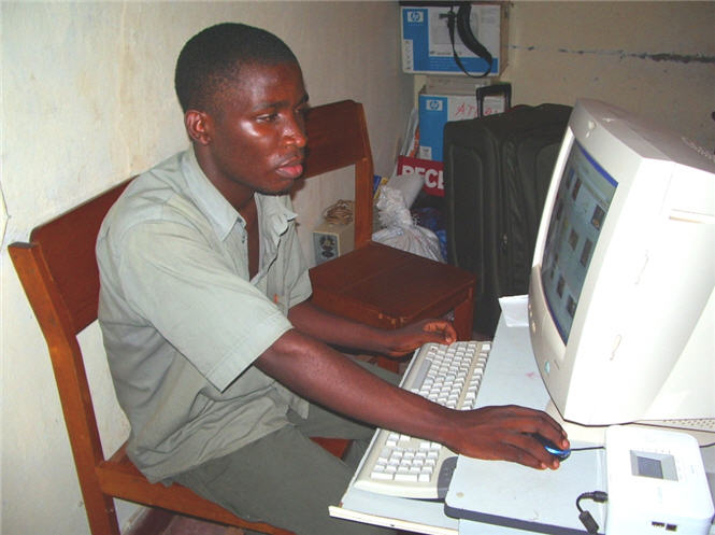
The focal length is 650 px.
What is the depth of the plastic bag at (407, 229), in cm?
264.8
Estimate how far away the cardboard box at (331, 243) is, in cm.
243.4
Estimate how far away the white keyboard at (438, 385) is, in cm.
105.1
